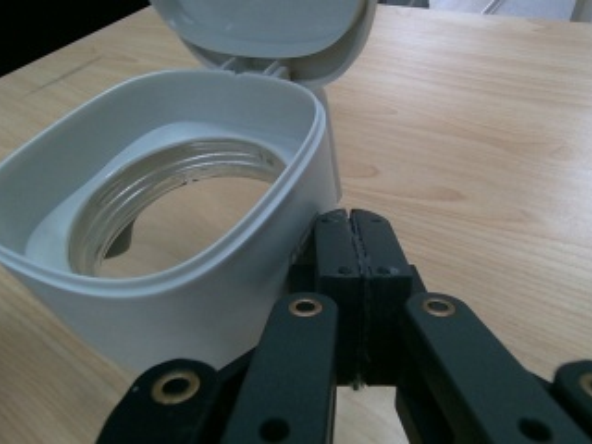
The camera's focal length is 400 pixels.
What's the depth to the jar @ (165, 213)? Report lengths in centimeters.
About 23.8 centimeters.

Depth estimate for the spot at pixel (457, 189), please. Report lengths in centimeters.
About 21.3 centimeters.

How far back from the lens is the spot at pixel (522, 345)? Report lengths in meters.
About 0.151 meters.

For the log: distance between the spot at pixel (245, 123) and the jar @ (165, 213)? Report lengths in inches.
About 3.9 inches.

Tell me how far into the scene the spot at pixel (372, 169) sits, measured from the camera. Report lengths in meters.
About 0.236 meters.

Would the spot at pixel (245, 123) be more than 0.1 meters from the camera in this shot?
Yes.

